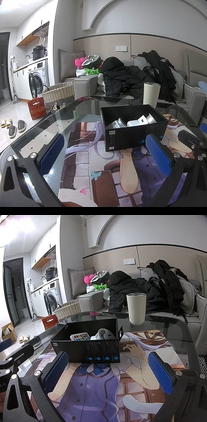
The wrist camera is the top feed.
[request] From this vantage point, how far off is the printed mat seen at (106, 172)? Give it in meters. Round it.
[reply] 0.17
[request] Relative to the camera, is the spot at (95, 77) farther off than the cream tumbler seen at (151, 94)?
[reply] Yes
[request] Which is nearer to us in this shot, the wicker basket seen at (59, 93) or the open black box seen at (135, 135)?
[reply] open black box
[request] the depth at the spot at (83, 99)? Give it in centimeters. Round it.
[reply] 65
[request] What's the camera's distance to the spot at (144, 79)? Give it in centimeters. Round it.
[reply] 89
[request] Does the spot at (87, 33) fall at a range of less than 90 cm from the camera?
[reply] No
